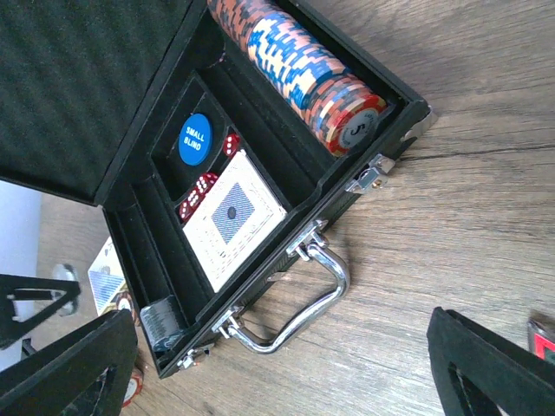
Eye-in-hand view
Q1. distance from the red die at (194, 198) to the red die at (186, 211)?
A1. 16 millimetres.

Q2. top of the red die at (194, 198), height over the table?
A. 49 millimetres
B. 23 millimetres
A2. B.

